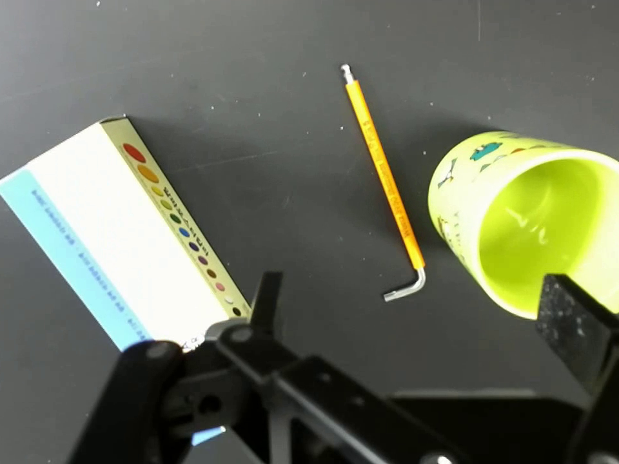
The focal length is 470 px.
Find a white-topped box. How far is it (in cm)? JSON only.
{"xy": [130, 238], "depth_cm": 27.6}
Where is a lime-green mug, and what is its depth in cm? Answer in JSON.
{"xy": [530, 218], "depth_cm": 30.8}
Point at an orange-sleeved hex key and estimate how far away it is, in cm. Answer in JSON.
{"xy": [385, 174], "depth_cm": 30.8}
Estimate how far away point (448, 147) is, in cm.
30.9
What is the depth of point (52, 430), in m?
0.370
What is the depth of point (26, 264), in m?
0.327
